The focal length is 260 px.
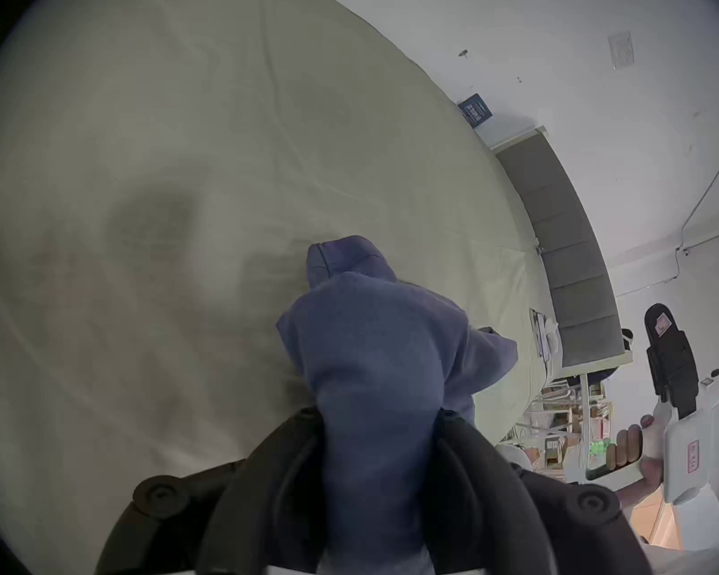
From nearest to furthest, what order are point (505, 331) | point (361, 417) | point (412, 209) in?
point (361, 417) < point (412, 209) < point (505, 331)

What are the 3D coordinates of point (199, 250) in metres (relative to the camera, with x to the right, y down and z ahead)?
(-0.077, -0.018, 0.108)

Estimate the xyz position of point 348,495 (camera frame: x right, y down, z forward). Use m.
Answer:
(-0.005, 0.071, 0.068)

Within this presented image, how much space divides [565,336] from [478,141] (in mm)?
858

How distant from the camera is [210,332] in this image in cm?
10.3

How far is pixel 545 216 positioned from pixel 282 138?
115.4 centimetres

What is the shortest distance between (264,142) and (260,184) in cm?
3.7

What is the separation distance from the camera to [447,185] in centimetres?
37.0

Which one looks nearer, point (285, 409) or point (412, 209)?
point (285, 409)

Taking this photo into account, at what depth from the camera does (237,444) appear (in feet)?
0.314

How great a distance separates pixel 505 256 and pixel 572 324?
0.598 m

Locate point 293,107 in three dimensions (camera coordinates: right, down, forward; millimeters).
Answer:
(-58, -151, 177)

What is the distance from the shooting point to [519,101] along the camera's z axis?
0.847m

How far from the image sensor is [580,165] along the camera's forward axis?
117.5 centimetres

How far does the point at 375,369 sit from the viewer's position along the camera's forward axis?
3.47 inches

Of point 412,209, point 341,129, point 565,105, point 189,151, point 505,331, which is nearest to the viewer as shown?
point 189,151

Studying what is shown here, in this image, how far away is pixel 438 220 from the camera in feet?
0.991

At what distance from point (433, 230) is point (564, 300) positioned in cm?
90.3

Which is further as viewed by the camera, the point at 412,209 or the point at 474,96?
the point at 474,96

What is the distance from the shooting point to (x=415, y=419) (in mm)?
83

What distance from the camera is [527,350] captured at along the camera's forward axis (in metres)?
0.489

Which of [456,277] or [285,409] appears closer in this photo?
[285,409]

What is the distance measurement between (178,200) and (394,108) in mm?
350
